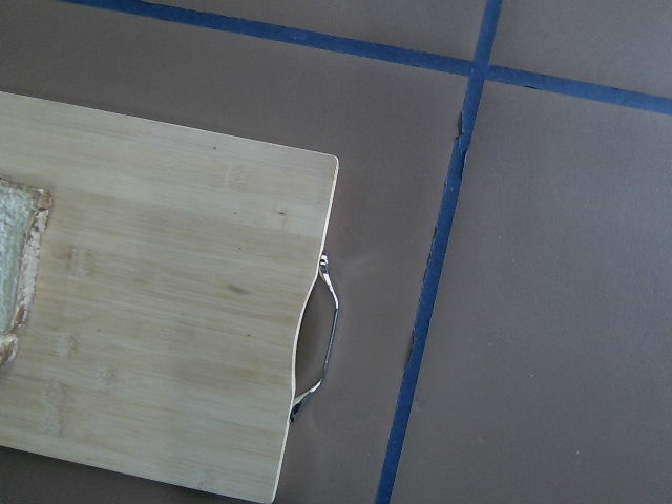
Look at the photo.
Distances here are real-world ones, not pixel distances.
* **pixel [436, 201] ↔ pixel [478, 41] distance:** 4.2 in
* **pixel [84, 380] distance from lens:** 13.0 in
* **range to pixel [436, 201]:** 12.9 in
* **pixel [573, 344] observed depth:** 12.9 in
